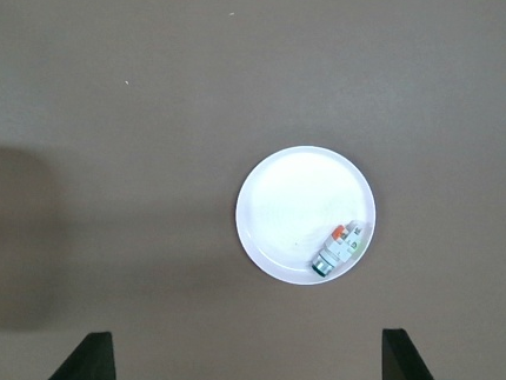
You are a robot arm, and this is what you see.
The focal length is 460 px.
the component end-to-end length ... 8.5 cm.
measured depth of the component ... 59.3 cm.
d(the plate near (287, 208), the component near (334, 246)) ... 8.1 cm.
